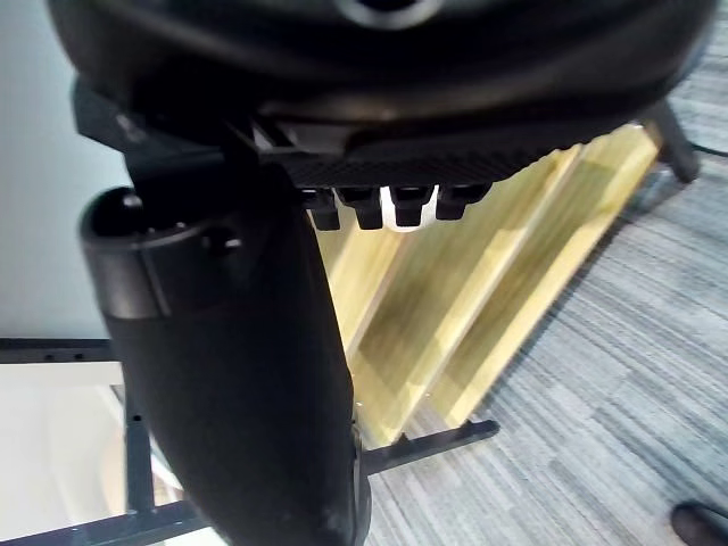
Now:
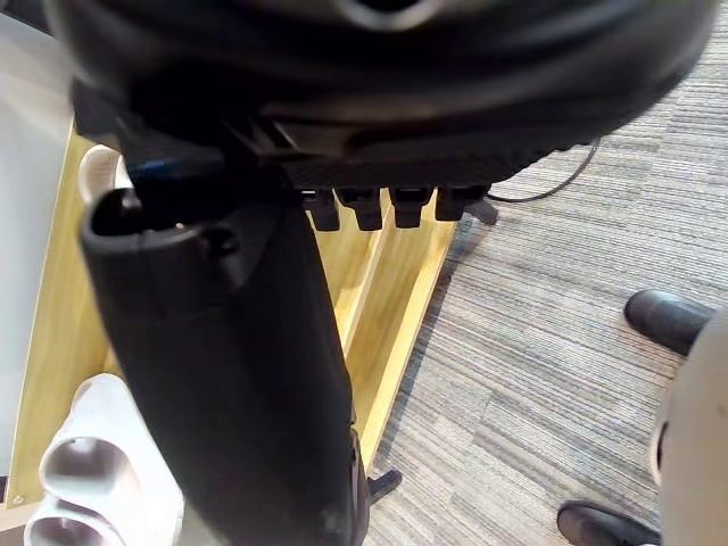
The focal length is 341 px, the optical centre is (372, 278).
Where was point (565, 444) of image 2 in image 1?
[709, 444]
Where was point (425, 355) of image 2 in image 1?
[557, 319]
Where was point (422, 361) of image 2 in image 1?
[551, 324]
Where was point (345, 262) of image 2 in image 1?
[510, 200]
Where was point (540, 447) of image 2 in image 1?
[675, 440]
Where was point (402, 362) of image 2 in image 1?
[530, 322]
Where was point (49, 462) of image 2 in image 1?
hidden
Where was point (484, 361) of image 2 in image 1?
[630, 337]
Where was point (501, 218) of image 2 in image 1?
[702, 175]
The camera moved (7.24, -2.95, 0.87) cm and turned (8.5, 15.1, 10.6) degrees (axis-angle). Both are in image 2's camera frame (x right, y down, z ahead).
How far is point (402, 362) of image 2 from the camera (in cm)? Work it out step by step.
In image 1: (530, 322)
Lens distortion: small
Corrected for the turn = (530, 322) rotated by (-8.5, -15.1, -10.6) degrees = (443, 348)
Disparity in x = 443 - 402 = 41 px
Pixels from centre = 443 - 372 = 71 px
Depth = (focal length * move right - pixels from centre * move ahead) / disparity = (341 * 7.24 - 71 * 0.87) / 41 = (2468.84 - 61.77) / 41 = 2407.07 / 41 = 58.7 cm
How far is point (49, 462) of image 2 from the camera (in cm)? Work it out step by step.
In image 1: hidden, so can't triangulate
Depth by eye: about 30.3 cm
